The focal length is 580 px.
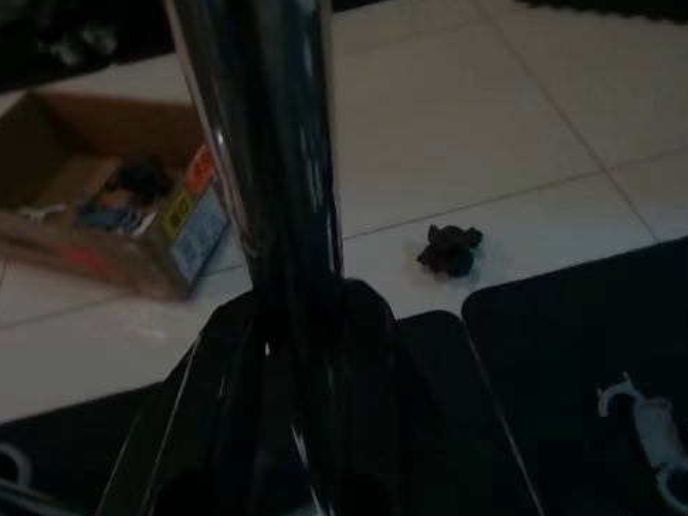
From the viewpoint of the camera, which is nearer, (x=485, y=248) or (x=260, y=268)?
(x=260, y=268)

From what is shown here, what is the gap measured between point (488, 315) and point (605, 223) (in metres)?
0.259

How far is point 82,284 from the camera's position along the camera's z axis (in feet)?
3.317

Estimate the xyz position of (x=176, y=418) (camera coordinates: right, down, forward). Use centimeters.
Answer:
(-2.1, 2.0, 7.4)

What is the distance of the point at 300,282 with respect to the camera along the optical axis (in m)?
0.084

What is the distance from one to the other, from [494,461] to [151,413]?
72.4cm

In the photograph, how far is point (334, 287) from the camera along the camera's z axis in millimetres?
88

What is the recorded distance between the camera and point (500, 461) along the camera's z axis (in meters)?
0.727

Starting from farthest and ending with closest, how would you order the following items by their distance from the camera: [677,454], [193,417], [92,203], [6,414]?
[92,203] → [6,414] → [677,454] → [193,417]

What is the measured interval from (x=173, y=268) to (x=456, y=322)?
0.435 metres

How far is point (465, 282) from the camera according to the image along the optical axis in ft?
2.924

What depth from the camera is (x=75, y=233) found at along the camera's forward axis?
0.858 meters

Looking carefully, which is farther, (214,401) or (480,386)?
(480,386)

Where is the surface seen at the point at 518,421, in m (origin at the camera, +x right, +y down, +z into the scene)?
(0.226, 0.212, 0.751)

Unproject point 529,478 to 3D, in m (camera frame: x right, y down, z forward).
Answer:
(0.227, 0.269, 0.708)

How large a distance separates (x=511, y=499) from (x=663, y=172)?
2.005ft

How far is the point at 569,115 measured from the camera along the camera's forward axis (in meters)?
1.077

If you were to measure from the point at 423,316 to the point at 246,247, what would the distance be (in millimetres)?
799

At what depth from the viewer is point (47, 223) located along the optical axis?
2.852 ft

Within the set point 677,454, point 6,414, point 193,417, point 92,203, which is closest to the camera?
point 193,417

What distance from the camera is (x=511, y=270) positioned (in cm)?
89.2

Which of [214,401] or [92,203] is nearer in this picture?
[214,401]
